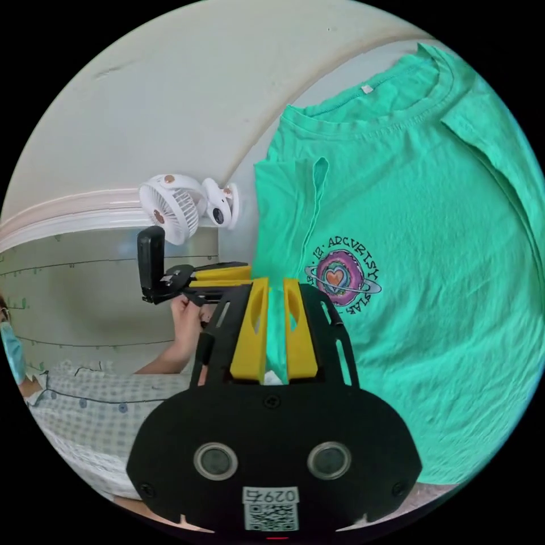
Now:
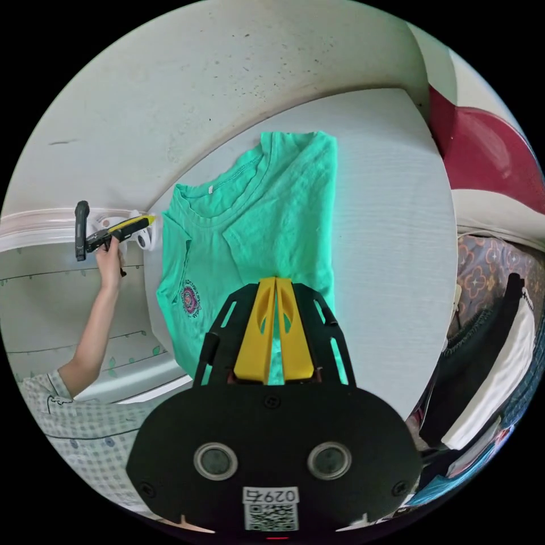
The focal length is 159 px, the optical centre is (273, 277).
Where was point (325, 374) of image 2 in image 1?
on the gripper
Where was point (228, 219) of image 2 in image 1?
[433, 108]
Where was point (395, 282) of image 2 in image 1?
out of view
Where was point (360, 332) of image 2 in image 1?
out of view
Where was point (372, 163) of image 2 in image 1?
out of view
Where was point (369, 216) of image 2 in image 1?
out of view
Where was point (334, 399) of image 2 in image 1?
on the gripper
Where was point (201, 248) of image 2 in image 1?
[380, 162]
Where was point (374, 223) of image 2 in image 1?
out of view
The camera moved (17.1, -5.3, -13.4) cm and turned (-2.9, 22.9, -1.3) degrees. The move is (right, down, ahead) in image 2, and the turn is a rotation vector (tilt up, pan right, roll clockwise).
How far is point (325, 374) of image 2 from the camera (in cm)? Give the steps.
In image 1: it moves with the camera, so can't triangulate
Depth ≈ 5.7 cm
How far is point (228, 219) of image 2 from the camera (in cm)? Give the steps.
In image 1: (433, 108)
Lens distortion: too large to triangulate
Depth ≈ 20.9 cm
